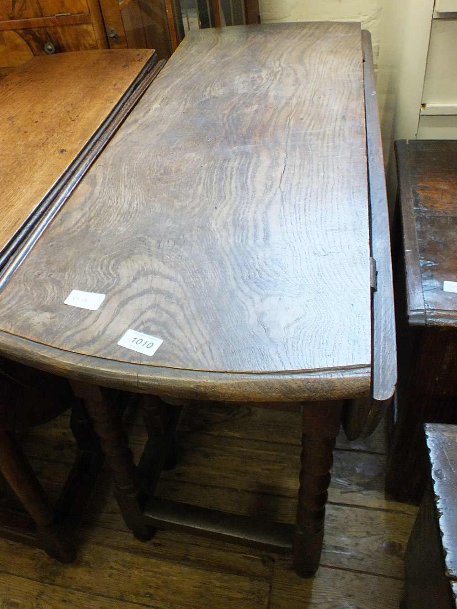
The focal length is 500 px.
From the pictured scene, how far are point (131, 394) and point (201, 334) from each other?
38.6 inches

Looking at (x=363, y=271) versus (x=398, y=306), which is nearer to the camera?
(x=363, y=271)

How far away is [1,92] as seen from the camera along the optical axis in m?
1.38

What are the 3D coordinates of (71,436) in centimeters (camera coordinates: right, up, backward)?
(-50, -42, -158)

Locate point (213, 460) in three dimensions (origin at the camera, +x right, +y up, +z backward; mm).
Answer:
(-45, -461, -1468)

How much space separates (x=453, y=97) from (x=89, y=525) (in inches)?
60.7

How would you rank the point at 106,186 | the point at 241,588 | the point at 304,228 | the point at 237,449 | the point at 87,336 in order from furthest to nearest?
the point at 237,449 > the point at 241,588 > the point at 106,186 > the point at 304,228 > the point at 87,336

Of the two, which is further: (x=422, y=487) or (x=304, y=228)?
(x=422, y=487)

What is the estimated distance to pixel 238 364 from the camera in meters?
0.64

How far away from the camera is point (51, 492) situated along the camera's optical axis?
56.6 inches

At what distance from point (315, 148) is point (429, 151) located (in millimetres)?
502

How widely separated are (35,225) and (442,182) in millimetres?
953

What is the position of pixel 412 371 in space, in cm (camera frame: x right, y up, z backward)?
(39, -14, -105)

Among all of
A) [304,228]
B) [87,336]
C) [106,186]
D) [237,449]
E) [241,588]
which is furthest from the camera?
[237,449]

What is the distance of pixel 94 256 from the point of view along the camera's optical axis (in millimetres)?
830

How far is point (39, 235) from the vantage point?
89 centimetres

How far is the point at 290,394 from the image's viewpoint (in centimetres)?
63

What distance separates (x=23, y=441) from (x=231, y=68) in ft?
4.22

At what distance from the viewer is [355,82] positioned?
123cm

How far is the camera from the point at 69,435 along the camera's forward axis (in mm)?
1587

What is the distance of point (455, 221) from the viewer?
3.65 feet

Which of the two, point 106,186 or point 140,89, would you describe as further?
point 140,89

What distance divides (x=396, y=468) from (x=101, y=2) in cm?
156
